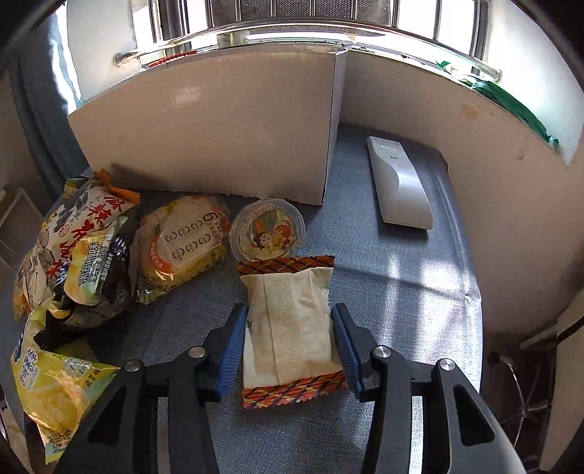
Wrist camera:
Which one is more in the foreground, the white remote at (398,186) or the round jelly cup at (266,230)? the round jelly cup
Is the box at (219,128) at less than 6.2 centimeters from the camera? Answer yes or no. no
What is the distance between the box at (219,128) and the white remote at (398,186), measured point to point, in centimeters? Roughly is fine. 14 centimeters
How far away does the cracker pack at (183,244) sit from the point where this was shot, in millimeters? 136 millimeters
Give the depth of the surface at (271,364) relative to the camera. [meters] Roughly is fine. 0.10 meters
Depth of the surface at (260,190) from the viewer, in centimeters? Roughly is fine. 18 centimeters
